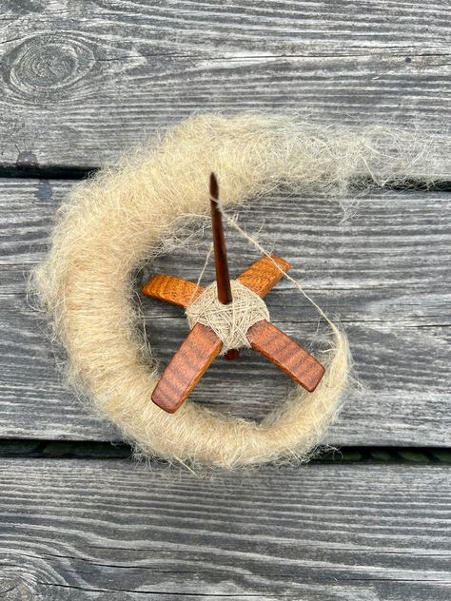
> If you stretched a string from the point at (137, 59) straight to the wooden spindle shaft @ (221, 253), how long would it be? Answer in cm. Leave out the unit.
22.7
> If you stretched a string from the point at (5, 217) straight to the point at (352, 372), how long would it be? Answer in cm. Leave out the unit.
29.9
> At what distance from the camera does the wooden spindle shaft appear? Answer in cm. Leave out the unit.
49.3
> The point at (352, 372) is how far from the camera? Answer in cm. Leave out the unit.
63.0
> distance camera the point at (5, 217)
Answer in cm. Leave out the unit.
63.7
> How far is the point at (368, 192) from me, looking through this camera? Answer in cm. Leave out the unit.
63.1
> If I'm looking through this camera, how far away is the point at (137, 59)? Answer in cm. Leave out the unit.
63.7
